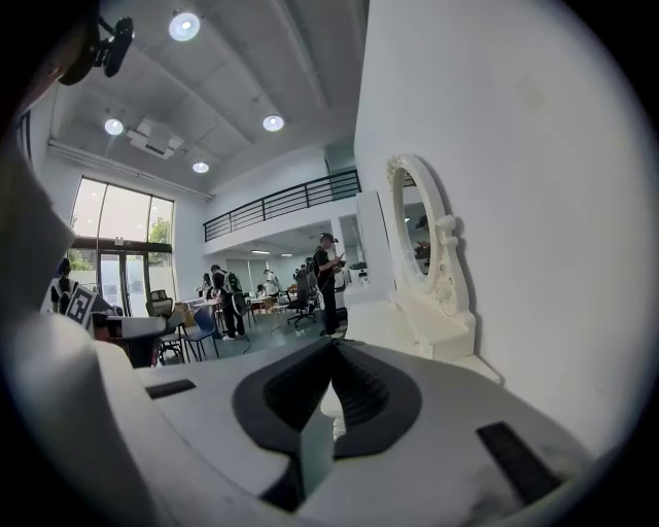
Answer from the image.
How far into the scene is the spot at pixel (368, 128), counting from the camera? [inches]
50.1 in
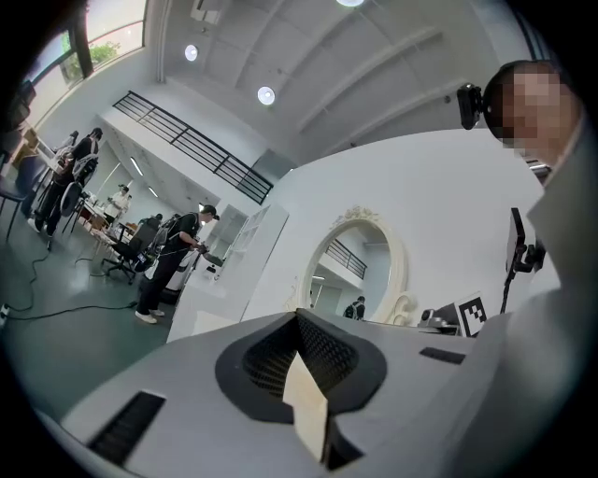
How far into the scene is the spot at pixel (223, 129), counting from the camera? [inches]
130.3 in
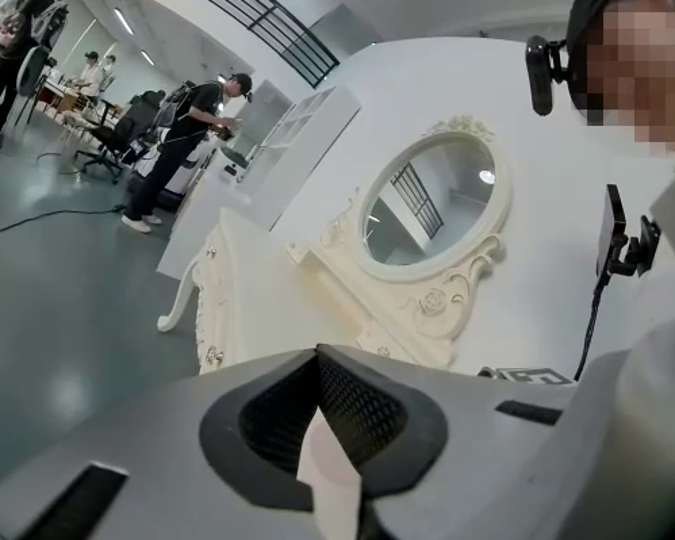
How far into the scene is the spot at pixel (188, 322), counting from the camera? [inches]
39.7 in
